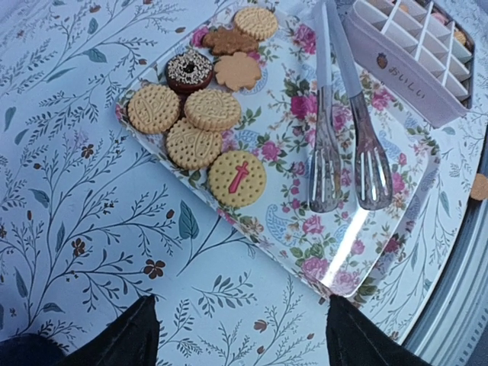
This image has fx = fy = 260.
- If a hook dragged the round golden cookie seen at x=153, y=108 horizontally until it reached the nearer side edge of the picture, would it move left or right?
- left
- Viewed in portrait after a clockwise quarter-turn, does the round golden cookie lie toward the top or bottom?
- top
